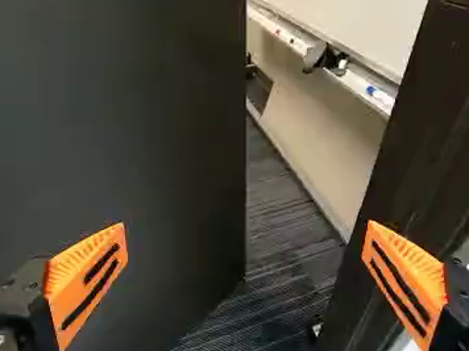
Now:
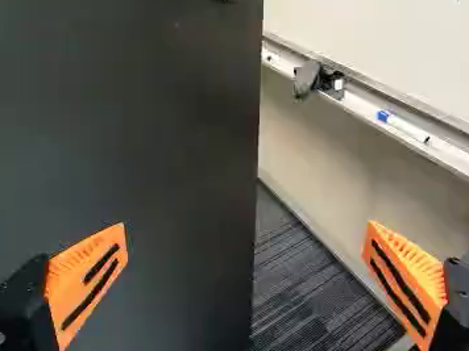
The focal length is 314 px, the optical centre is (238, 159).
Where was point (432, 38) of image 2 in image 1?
[411, 21]
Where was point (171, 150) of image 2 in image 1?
[167, 71]
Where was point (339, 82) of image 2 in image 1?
[343, 61]
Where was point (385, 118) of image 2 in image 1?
[371, 93]
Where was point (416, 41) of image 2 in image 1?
[400, 23]
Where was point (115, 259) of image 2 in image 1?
on the gripper
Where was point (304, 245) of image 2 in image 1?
[312, 218]
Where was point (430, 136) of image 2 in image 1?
hidden
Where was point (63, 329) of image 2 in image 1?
on the gripper
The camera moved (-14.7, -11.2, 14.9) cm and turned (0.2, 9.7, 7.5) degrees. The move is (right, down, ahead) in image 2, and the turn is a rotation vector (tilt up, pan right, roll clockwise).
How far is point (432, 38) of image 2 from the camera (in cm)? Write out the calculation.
In image 1: (411, 21)
Lens distortion: small
Corrected for the turn = (411, 21) rotated by (-0.2, -9.7, -7.5) degrees = (330, 15)
Disparity in x = 330 - 432 = -102 px
Pixels from centre = 330 - 238 = 92 px
Depth = (focal length * move right - pixels from centre * move ahead) / disparity = (314 * (-14.7) - 92 * 14.9) / (-102) = (-4615.8 - 1370.8) / (-102) = -5986.6 / (-102) = 58.7 cm
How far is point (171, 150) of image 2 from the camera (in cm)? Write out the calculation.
In image 1: (167, 71)
Lens distortion: small
Corrected for the turn = (167, 71) rotated by (-0.2, -9.7, -7.5) degrees = (97, 81)
Disparity in x = 97 - 171 = -74 px
Pixels from centre = 97 - 238 = -141 px
Depth = (focal length * move right - pixels from centre * move ahead) / disparity = (314 * (-14.7) - (-141) * 14.9) / (-74) = (-4615.8 - (-2100.9)) / (-74) = -2514.9 / (-74) = 34.0 cm
